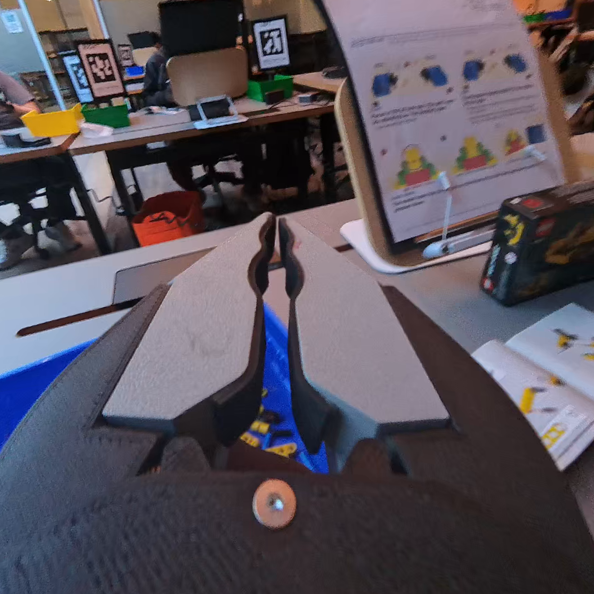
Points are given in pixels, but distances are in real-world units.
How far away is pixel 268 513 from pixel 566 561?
0.04 meters

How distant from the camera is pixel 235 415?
74 mm

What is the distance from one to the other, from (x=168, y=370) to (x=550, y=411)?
334 millimetres

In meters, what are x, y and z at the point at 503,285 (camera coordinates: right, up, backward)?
(0.236, 0.018, -0.432)

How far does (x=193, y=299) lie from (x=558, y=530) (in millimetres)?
77

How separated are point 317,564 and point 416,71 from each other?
48.4 cm

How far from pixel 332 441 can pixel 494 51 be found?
22.03 inches

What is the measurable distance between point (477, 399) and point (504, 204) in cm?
39.0

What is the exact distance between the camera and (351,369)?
76 millimetres

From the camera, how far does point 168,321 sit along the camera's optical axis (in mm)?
85

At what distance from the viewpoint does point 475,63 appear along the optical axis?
0.43 meters

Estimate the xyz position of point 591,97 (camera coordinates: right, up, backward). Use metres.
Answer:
(2.443, 1.677, -2.949)

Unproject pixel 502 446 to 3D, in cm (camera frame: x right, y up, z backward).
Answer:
(3.4, -2.4, -6.6)

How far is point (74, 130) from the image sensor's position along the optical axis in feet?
5.01

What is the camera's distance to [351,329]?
0.09 meters

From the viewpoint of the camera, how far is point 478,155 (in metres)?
0.44

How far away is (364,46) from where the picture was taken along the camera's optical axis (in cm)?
38.1

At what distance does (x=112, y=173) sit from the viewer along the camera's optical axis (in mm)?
1728
